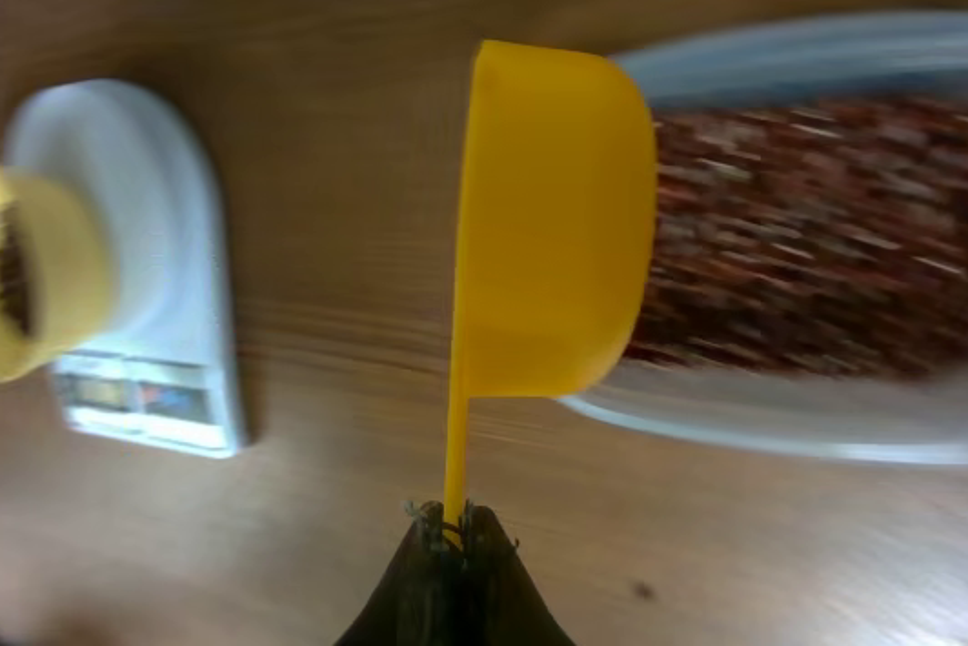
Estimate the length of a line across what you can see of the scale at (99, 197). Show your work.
True size ≈ 22.5 cm
Opposite edges: (48, 90), (83, 432)
Size in the image = sqrt((83 - 48)^2 + (432 - 90)^2) = 344 px
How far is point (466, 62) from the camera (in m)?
0.268
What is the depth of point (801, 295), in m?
0.197
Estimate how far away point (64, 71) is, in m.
0.377
